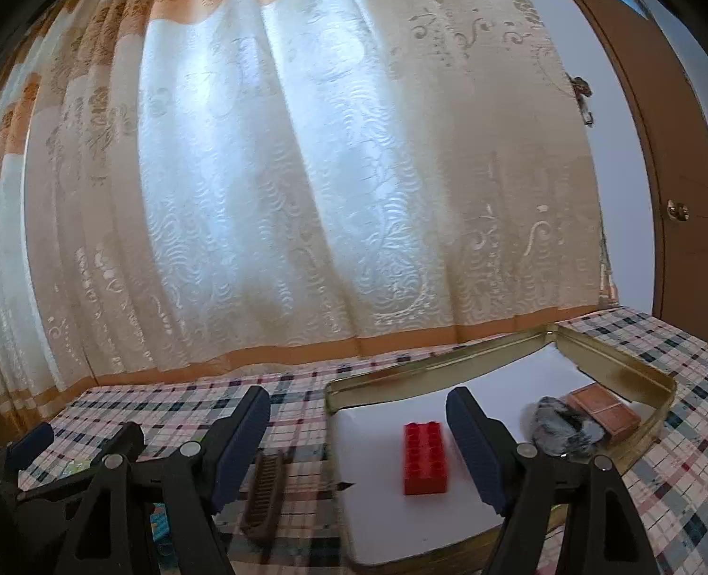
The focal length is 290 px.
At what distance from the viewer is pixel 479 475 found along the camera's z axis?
68 mm

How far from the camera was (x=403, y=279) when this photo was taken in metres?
0.393

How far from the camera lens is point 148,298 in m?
0.389

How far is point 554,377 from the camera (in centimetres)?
25.7

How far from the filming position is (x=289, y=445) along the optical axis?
253 mm

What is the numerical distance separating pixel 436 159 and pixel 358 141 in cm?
11.2

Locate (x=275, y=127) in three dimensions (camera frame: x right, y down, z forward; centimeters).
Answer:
(-10.4, -21.6, 33.9)

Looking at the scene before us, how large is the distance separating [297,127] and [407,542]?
1.493 feet

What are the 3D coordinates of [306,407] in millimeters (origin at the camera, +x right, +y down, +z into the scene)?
(-57, 140, 320)

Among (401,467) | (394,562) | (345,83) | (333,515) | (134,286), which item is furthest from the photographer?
(134,286)

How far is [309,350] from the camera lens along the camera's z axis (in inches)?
16.65

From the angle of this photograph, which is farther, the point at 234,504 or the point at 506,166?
the point at 506,166

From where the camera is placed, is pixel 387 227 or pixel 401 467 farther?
pixel 387 227

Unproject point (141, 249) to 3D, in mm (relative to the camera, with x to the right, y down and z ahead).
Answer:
(-334, -68, 366)

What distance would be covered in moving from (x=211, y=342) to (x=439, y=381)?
350mm

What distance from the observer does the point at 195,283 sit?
39.9 cm

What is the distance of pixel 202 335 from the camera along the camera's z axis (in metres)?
0.416

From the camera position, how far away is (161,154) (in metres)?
0.344

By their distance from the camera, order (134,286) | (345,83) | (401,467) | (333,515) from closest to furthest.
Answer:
(333,515), (401,467), (345,83), (134,286)

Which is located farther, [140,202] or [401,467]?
[140,202]

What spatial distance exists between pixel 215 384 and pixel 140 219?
11.41 inches

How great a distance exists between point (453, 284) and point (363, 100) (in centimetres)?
28.7

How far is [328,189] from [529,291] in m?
0.337
